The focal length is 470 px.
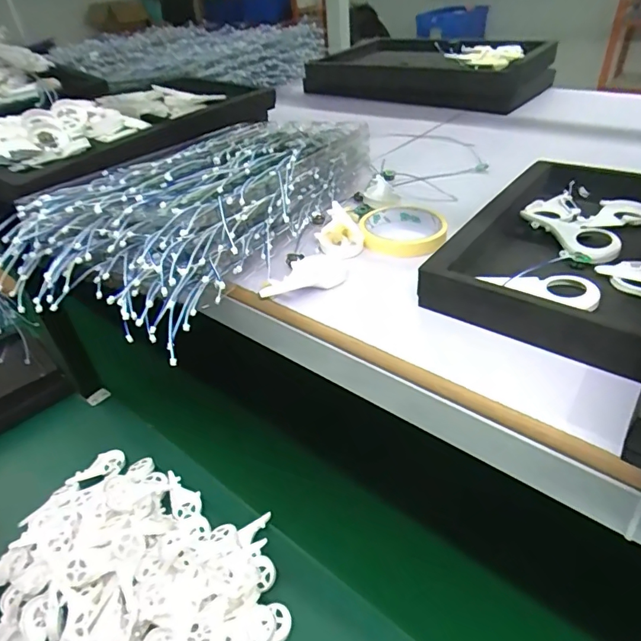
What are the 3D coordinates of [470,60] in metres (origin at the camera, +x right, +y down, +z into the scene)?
(0.291, -0.505, 0.914)

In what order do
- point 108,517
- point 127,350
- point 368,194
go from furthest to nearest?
point 127,350, point 108,517, point 368,194

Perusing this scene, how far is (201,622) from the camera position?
59.0 cm

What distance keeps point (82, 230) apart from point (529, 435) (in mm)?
397

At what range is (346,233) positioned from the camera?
479 mm

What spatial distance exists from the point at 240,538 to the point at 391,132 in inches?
26.34

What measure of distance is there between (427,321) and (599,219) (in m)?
0.22

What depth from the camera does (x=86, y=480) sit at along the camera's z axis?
801 mm

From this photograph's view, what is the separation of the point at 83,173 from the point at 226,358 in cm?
50.9

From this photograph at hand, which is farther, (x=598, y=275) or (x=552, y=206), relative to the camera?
(x=552, y=206)

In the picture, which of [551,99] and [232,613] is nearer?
[232,613]

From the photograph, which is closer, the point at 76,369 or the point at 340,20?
the point at 76,369

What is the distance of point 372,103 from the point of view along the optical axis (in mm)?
893

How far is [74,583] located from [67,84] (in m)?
0.88

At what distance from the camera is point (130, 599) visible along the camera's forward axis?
62.3 cm

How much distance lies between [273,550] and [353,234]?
1.569 ft

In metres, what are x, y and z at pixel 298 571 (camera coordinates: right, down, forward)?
(-0.030, 0.352, 0.660)

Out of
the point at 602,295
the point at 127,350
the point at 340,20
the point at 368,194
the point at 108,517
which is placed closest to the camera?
the point at 602,295

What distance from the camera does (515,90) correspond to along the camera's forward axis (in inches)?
30.66

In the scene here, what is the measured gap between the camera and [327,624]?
23.65 inches

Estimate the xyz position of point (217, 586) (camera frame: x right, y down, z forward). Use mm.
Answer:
(-135, 347, 612)

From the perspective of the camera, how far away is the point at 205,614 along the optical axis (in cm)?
59.0

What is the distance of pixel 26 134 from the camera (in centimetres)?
60.3
